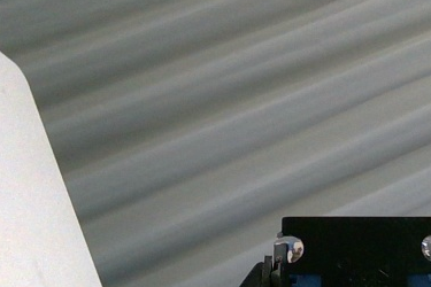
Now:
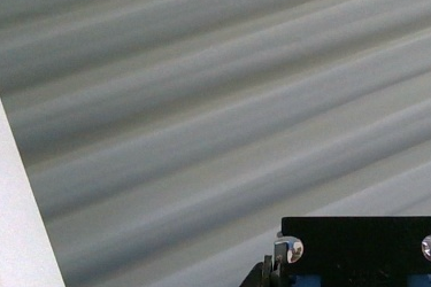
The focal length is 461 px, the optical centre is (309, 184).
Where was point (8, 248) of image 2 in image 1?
[50, 251]
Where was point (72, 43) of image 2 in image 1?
[101, 54]
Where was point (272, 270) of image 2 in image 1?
on the gripper
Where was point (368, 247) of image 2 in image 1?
moved
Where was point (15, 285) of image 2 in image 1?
[58, 285]
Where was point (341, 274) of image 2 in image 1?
moved
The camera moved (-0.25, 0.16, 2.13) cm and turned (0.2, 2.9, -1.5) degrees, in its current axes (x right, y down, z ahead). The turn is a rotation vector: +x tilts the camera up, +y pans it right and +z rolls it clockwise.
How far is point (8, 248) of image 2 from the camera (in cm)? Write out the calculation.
Same point in image 1: (50, 251)
Lens distortion: small
With the camera's turn undone = (50, 251) rotated by (-0.2, -2.9, 1.5) degrees = (16, 247)
Shift in x = 16 - 8 = 8 px, too small to triangulate
Estimated depth ≈ 52.6 cm
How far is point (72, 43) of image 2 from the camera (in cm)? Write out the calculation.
Same point in image 1: (101, 54)
Lens distortion: small
With the camera's turn undone = (101, 54) rotated by (-0.2, -2.9, 1.5) degrees = (76, 47)
Shift in x = 76 - 72 = 4 px, too small to triangulate
Estimated depth ≈ 90.2 cm
